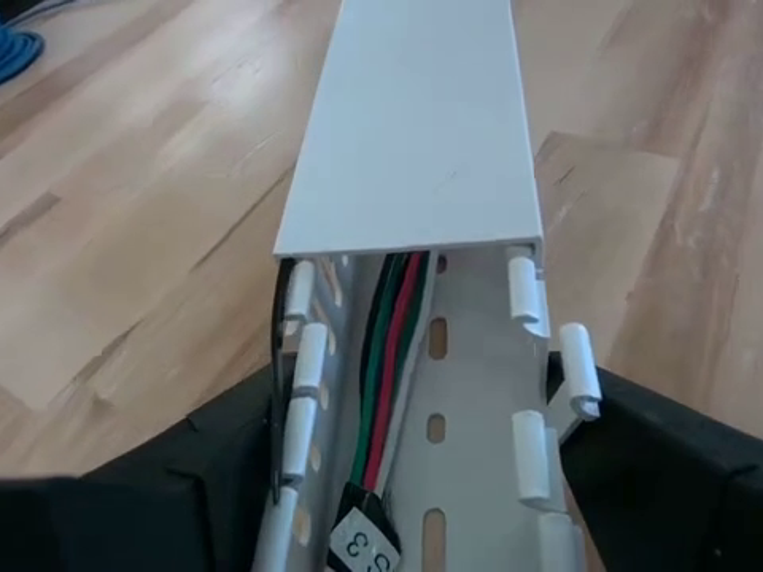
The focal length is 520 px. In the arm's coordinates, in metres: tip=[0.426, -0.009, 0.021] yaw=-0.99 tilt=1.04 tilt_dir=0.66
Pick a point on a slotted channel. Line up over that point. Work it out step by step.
Slotted channel: pixel (469, 461)
Where the gripper would land: (438, 417)
Gap right in the picture ≈ 0.006 m
Gap up in the picture ≈ -0.011 m
Picture right, in the arm's axes = (cos(yaw), sin(yaw)) = (cos(-0.99), sin(-0.99)) = (0.549, -0.836)
Picture up, in the arm's axes = (-sin(yaw), cos(yaw)) = (0.836, 0.549)
Move = gap right × picture right + gap up × picture up = 0.006 × (0.549, -0.836) + (-0.011) × (0.836, 0.549) = (-0.006, -0.011) m
Target = tip + move = (0.426, -0.009) + (-0.006, -0.011) = (0.420, -0.020) m
Distance to move = √((-0.006)² + (-0.011)²) = 0.013 m
Lined up before the move (within 0.02 m)? 0.013 < 0.02, so yes
